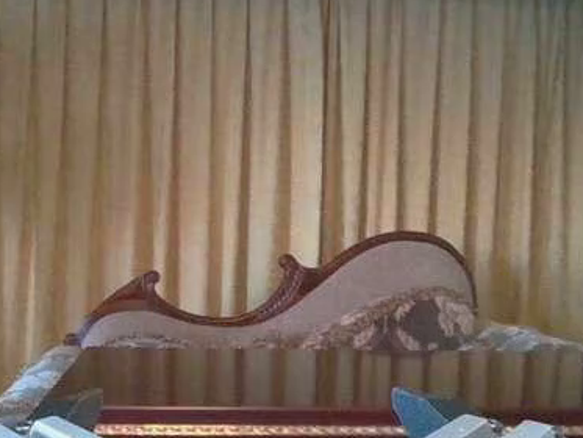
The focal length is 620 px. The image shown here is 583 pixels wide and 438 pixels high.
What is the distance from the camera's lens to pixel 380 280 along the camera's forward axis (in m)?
2.570

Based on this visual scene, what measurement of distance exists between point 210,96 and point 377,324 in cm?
142.6

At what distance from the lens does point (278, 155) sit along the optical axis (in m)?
3.112

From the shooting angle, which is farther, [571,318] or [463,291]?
[571,318]

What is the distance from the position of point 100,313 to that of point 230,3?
1.662 metres

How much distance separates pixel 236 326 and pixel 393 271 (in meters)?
0.681

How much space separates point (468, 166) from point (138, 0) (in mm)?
1872

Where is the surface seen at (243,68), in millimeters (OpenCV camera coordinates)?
(-246, -745, 3092)

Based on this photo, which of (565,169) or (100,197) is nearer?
(100,197)

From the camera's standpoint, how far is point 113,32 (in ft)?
9.766

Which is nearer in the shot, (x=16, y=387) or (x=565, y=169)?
(x=16, y=387)

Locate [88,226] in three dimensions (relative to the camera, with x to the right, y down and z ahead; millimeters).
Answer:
(-995, 32, 2933)

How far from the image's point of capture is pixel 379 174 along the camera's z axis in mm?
3254

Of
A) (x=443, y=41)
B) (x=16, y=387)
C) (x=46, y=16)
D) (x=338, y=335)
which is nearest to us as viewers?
(x=16, y=387)

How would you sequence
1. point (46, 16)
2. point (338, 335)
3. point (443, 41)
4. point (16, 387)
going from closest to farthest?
point (16, 387) < point (338, 335) < point (46, 16) < point (443, 41)

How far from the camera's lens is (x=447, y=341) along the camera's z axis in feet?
7.590

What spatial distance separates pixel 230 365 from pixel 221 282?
1888 millimetres

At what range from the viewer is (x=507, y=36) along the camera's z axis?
3.400m

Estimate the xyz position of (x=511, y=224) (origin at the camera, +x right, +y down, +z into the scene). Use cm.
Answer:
(114.4, 3.4, 338.5)

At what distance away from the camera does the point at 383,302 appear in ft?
7.834

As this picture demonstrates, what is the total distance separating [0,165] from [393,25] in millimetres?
2086

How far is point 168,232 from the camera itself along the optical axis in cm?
300.6

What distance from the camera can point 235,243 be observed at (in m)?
3.067
